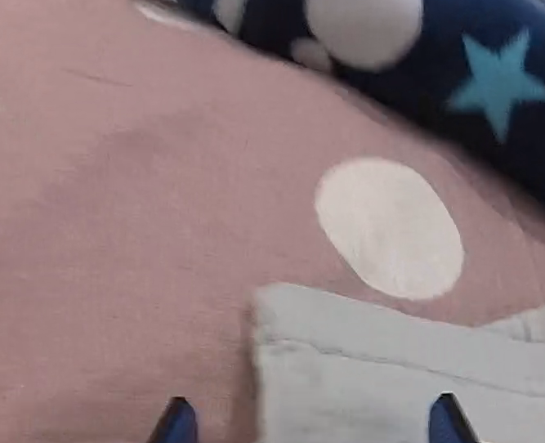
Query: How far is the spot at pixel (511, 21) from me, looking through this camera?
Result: Around 22.4 cm.
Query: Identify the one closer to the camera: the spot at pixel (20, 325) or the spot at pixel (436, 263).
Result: That's the spot at pixel (20, 325).
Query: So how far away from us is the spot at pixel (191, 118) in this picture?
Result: 20.0 cm or so.
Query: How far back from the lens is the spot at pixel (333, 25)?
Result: That's 25.4 cm.
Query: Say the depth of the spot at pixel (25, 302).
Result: 12.6 cm from the camera.
